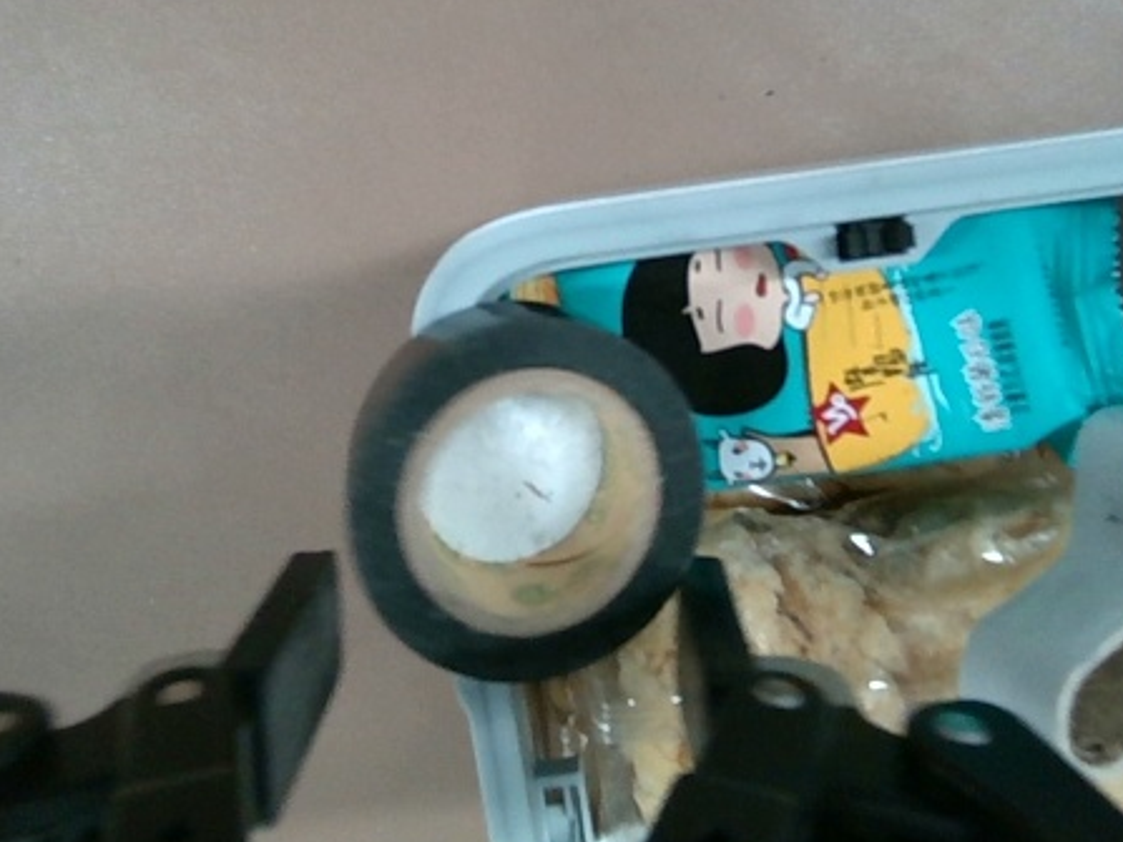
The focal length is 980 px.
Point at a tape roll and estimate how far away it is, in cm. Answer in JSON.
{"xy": [526, 458], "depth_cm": 14.1}
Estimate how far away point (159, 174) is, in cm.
26.8
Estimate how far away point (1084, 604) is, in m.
0.152
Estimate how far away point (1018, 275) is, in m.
0.160
